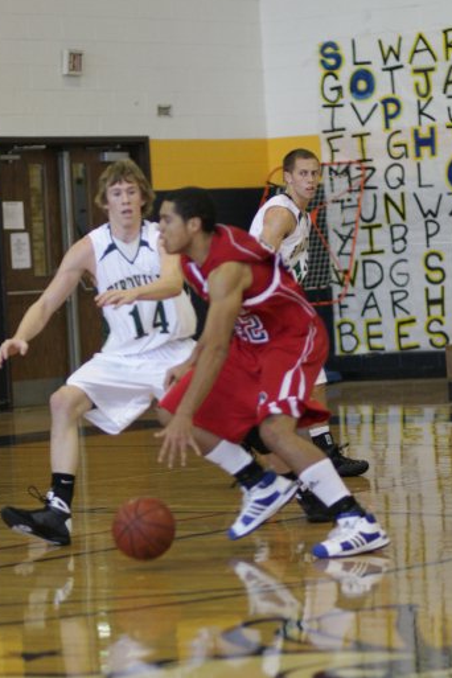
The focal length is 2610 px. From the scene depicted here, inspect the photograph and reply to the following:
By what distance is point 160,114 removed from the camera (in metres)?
25.8

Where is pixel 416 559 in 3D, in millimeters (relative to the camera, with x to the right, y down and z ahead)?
(748, 865, 10252)

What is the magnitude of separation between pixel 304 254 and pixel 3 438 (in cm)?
613

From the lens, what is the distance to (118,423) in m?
11.9

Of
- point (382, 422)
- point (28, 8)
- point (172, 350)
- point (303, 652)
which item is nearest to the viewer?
point (303, 652)

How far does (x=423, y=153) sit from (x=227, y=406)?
50.6ft

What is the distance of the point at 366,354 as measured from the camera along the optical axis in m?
26.4

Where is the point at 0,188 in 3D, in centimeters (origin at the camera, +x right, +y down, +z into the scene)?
(-209, -140, 2425)

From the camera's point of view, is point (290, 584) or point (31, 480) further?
point (31, 480)

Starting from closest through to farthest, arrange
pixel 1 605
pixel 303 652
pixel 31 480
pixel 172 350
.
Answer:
pixel 303 652 → pixel 1 605 → pixel 172 350 → pixel 31 480

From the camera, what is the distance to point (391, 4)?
1017 inches

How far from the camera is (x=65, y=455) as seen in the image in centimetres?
1169

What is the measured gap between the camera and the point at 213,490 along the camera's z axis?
14.2 meters

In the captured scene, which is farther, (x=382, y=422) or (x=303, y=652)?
(x=382, y=422)

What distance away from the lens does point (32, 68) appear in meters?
24.1

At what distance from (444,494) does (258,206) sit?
14.0 m

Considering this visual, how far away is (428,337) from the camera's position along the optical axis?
25.9 metres

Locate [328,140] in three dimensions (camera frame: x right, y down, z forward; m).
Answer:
(1.04, -2.01, 26.51)

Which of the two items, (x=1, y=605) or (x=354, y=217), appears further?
(x=354, y=217)

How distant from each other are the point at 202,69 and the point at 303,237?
12273mm

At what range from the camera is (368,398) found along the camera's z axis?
23.0 metres

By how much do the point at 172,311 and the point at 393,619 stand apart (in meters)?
3.87

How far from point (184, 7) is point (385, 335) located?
3.84m
